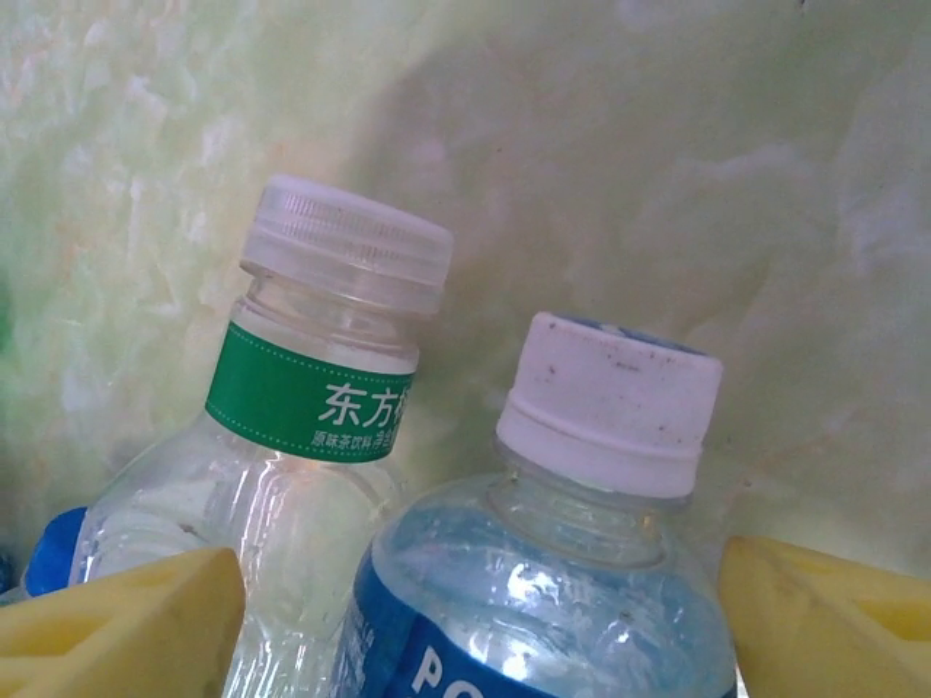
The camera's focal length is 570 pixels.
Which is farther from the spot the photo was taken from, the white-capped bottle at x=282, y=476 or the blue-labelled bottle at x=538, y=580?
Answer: the white-capped bottle
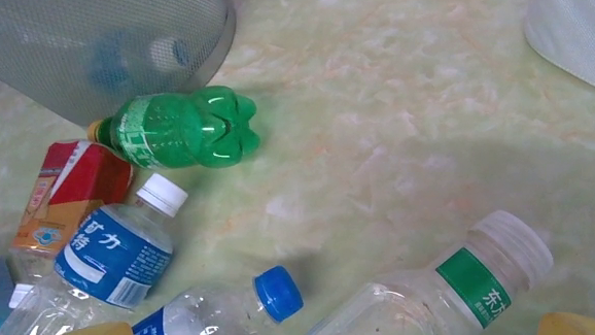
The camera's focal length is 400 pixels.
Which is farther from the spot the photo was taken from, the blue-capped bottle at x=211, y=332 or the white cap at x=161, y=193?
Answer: the white cap
